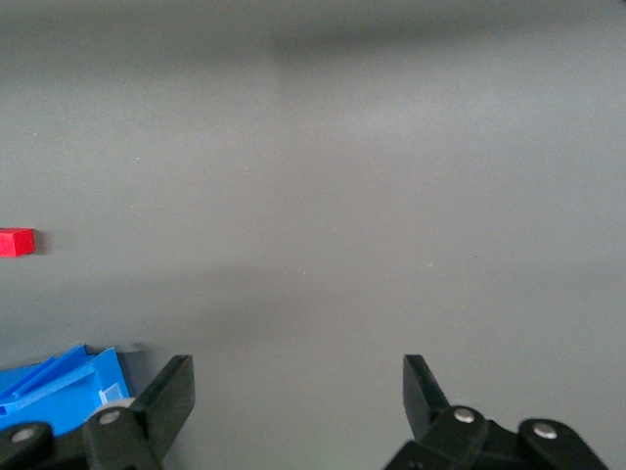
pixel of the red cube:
(16,243)
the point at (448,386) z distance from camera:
24.0 inches
